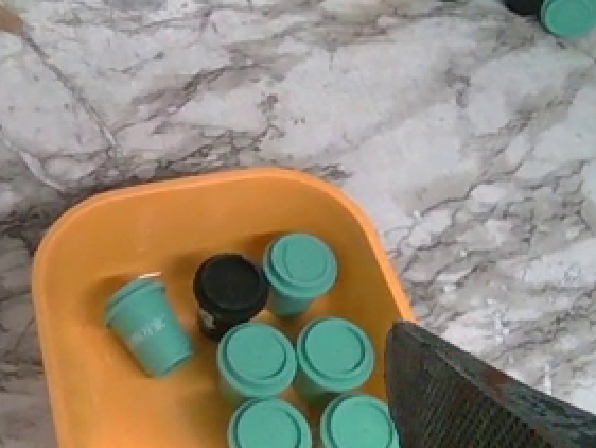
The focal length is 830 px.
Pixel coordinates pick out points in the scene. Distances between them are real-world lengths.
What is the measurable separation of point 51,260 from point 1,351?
0.07m

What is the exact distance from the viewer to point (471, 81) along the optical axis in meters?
0.57

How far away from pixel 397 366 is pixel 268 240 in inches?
11.53

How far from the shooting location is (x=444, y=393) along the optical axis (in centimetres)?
12.4

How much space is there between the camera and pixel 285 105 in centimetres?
52.5

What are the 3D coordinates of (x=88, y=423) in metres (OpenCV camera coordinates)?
(-0.100, 0.095, 0.384)

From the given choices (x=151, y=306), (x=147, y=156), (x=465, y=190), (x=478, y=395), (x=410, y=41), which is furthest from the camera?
(x=410, y=41)

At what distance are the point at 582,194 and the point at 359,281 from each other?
0.19m

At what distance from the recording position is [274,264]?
406 millimetres

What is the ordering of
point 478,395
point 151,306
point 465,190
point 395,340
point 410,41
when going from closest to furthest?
1. point 478,395
2. point 395,340
3. point 151,306
4. point 465,190
5. point 410,41

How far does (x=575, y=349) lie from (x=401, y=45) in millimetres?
227

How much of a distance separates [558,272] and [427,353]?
1.258ft

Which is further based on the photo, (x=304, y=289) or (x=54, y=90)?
(x=54, y=90)

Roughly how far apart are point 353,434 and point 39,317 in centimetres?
14.5

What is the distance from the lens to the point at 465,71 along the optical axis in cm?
57.1

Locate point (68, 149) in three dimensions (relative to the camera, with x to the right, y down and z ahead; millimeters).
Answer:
(-134, -44, 475)

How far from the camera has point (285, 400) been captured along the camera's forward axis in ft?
1.30

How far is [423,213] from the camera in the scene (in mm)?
499

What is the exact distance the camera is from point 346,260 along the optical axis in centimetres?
41.7

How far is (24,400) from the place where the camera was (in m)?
0.39

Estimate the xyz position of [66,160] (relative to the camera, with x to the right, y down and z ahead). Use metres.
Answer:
(-0.134, -0.037, 0.470)

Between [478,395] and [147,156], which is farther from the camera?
[147,156]

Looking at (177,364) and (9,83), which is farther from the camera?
(9,83)
